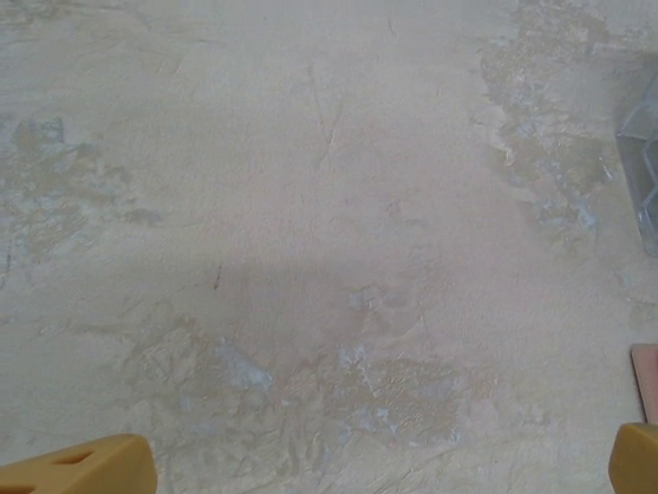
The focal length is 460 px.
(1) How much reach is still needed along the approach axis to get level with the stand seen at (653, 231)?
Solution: The stand seen at (653, 231): 8.1 in.
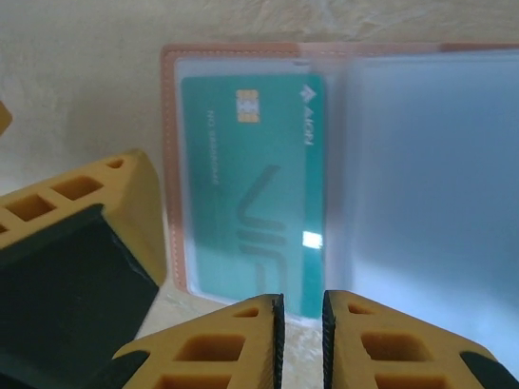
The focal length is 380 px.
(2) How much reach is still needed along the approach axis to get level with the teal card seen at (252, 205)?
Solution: The teal card seen at (252, 205): 1.9 in.
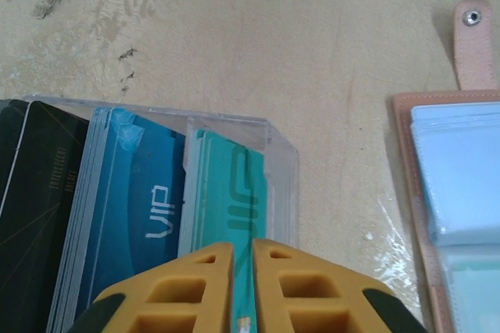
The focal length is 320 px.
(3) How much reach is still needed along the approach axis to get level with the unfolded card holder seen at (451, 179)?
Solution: The unfolded card holder seen at (451, 179): 2.5 in.
